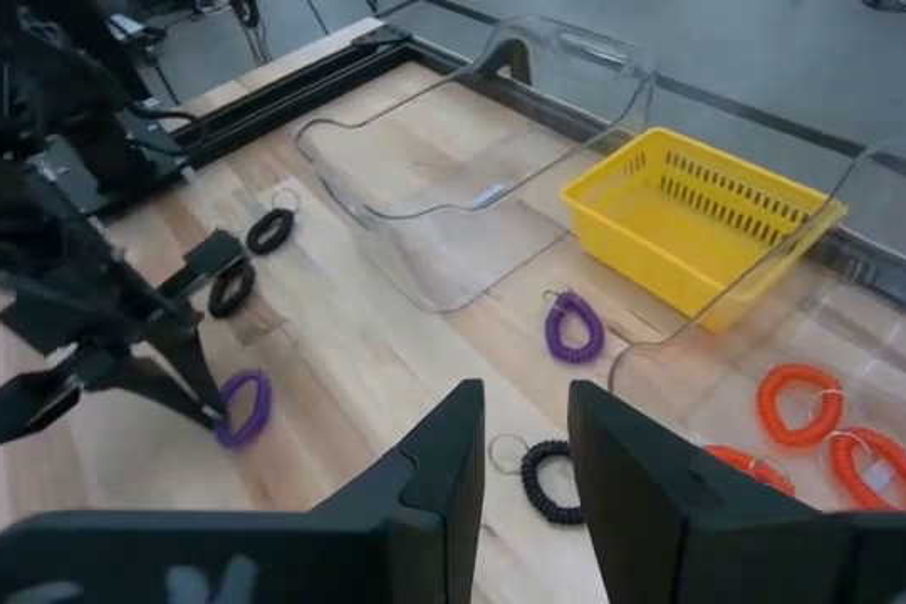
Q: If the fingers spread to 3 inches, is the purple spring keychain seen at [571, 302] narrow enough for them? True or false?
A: True
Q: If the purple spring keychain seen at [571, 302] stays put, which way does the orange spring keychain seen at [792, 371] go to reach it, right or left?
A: Left
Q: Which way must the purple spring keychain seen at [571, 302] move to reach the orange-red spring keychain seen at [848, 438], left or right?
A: Right
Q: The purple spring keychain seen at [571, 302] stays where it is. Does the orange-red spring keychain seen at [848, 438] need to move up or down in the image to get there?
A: Up
